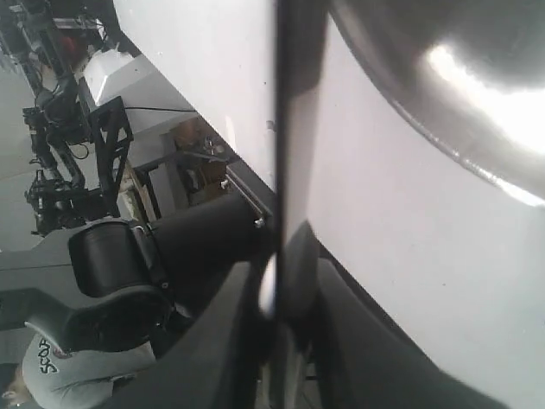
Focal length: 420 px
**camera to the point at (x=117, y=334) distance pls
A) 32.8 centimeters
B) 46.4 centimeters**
A) 32.8 centimeters

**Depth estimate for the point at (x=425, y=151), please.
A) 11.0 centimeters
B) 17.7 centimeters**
B) 17.7 centimeters

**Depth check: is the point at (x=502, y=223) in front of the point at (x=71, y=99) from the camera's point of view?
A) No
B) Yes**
B) Yes

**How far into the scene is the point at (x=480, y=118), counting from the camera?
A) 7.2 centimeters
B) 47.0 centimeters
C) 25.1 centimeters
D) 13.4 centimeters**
D) 13.4 centimeters

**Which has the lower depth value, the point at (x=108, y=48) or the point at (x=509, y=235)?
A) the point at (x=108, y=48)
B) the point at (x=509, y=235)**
B) the point at (x=509, y=235)

